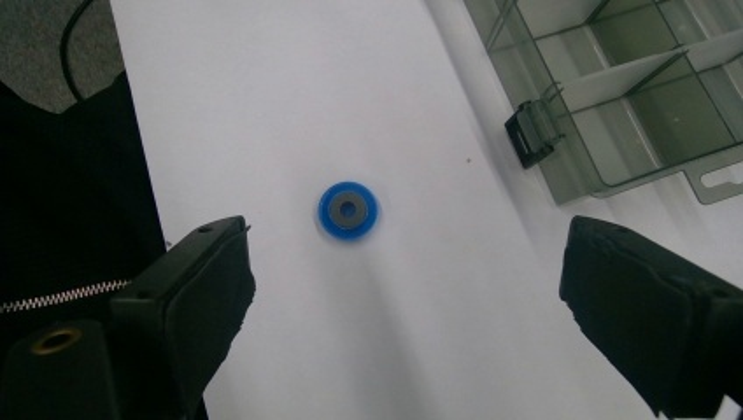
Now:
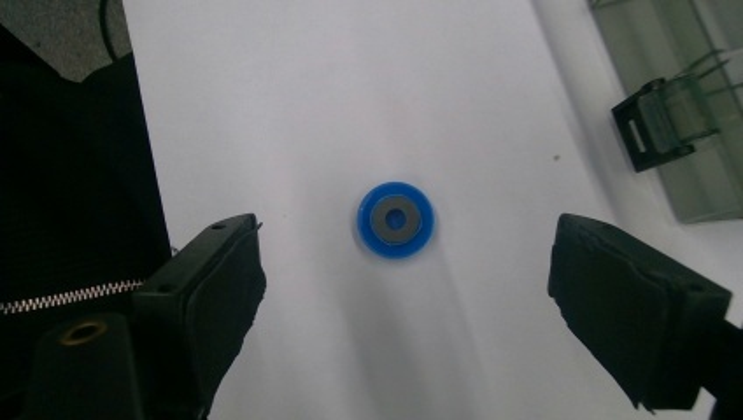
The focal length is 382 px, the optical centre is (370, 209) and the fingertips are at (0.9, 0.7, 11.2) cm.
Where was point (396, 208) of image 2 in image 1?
[348, 201]
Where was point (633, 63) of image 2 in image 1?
[520, 93]
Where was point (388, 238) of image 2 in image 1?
[342, 224]
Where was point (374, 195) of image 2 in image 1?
[330, 191]
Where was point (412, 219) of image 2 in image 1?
[361, 209]
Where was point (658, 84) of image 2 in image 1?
[526, 105]
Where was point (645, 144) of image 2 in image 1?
[527, 147]
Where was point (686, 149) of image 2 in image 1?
[548, 148]
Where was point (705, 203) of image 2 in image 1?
[573, 188]
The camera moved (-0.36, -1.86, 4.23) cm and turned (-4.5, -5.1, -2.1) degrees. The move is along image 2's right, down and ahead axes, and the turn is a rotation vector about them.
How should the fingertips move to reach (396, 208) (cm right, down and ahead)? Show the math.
In image 1: (348, 201)
Lens distortion: small
Corrected for the turn = (348, 201) rotated by (4.5, 5.1, 2.1) degrees = (383, 171)
Parallax in y = 171 - 208 = -37 px
Pixels from centre = 171 - 209 = -38 px
Depth = (focal length * move down - pixels from centre * move ahead) / parallax = (382 * (-1.86) - (-38) * 4.23) / (-37) = (-710.52 - (-160.74)) / (-37) = -549.78 / (-37) = 14.9 cm
Right of the camera = (x - centre x) * depth / focal length = (396 - 370) * 14.9 / 382 = 1.0 cm
Down from the camera = (y - centre y) * depth / focal length = (208 - 209) * 14.9 / 382 = 0.0 cm
Offset = (right, down, depth) - fingertips = (1.0, 0.0, 14.9) - (0.9, 0.7, 11.2) = (0.1, -0.7, 3.7) cm
If I closed now, would that point be between the fingertips? no
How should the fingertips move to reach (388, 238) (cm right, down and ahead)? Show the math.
In image 1: (342, 224)
Lens distortion: small
Corrected for the turn = (342, 224) rotated by (4.5, 5.1, 2.1) degrees = (376, 194)
Parallax in y = 194 - 238 = -44 px
Pixels from centre = 194 - 209 = -15 px
Depth = (focal length * move down - pixels from centre * move ahead) / parallax = (382 * (-1.86) - (-15) * 4.23) / (-44) = (-710.52 - (-63.45)) / (-44) = -647.07 / (-44) = 14.7 cm
Right of the camera = (x - centre x) * depth / focal length = (388 - 370) * 14.7 / 382 = 0.7 cm
Down from the camera = (y - centre y) * depth / focal length = (238 - 209) * 14.7 / 382 = 1.1 cm
Offset = (right, down, depth) - fingertips = (0.7, 1.1, 14.7) - (0.9, 0.7, 11.2) = (-0.2, 0.4, 3.5) cm
If I closed now, would that point be between the fingertips? no
